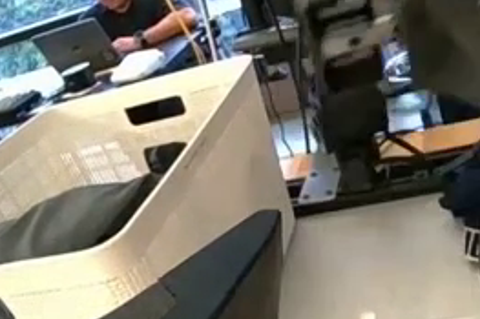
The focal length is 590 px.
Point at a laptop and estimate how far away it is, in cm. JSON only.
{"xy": [72, 46], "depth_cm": 233.0}
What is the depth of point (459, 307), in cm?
54.7
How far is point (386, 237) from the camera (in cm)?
67.8
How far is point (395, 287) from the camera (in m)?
0.595
